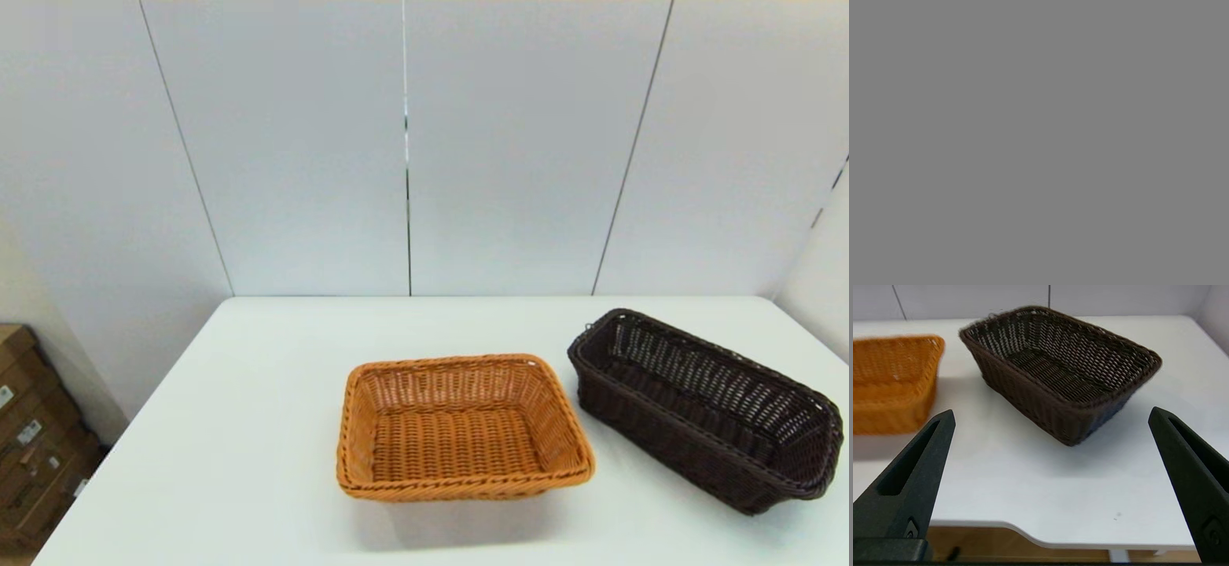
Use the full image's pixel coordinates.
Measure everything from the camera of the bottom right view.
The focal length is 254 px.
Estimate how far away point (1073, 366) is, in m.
0.454
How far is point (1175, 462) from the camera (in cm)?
10.0
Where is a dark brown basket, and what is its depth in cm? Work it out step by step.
Position in the image: (1060, 370)
Edges: (1014, 407), (1082, 321)
Apparent span = √((1082 − 1014)² + (407 − 321)²) = 110 px
Physical span ≈ 18.1 cm
Distance = focal length × physical span / apparent span = 254 × 18.1 / 110 = 41.8 cm
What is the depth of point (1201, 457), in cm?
9.3
